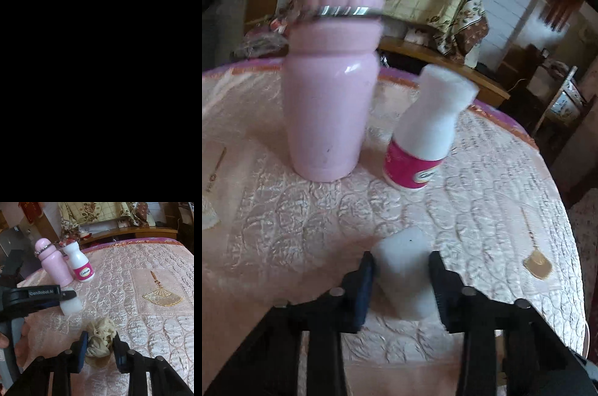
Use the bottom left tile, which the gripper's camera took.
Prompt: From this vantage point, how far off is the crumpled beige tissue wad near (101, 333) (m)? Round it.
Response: 0.10 m

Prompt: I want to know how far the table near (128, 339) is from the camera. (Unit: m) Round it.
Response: 0.12 m

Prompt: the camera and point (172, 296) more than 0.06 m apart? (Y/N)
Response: Y

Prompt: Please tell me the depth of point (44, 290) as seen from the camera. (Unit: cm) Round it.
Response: 11 cm

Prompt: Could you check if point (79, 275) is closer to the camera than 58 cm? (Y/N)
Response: Y

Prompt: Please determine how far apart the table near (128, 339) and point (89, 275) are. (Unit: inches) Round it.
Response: 7 in

